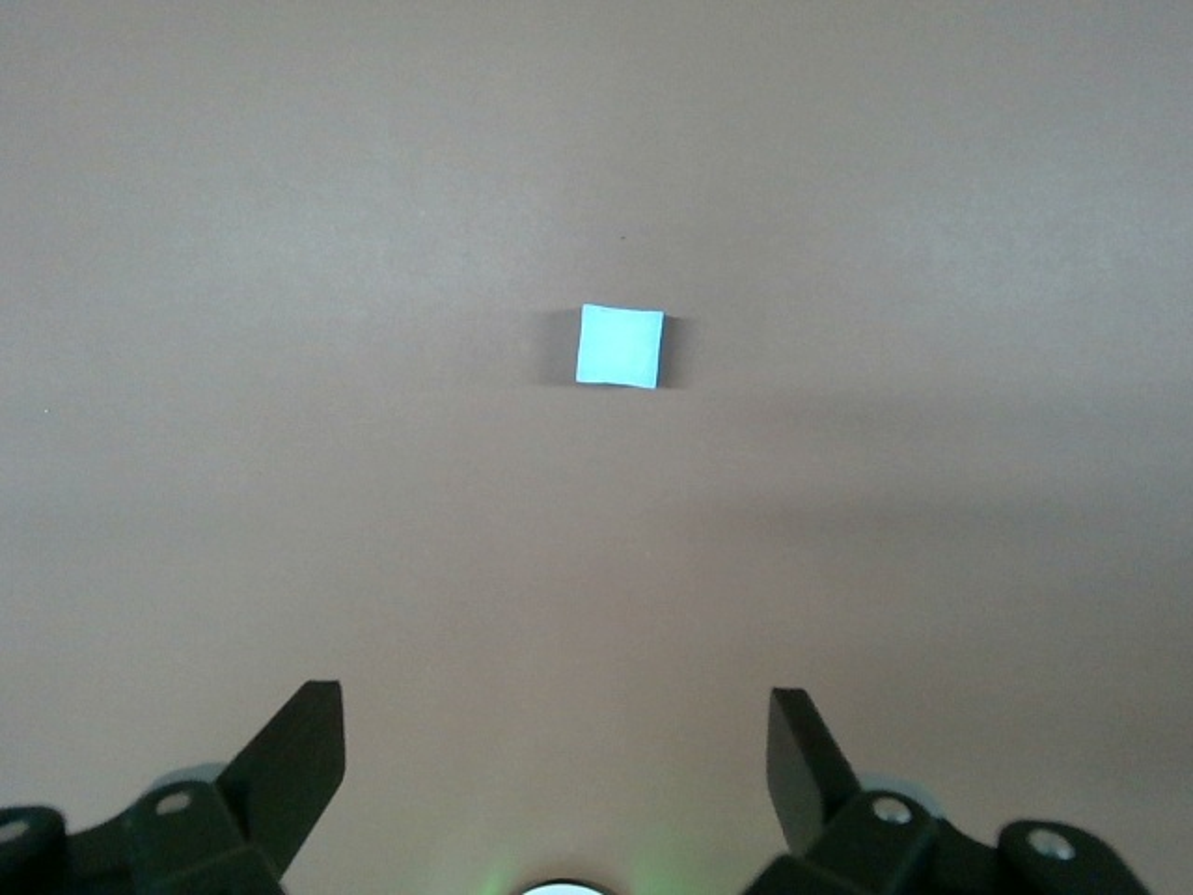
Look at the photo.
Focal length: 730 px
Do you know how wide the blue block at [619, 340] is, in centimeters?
5.9
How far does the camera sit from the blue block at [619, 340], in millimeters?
545
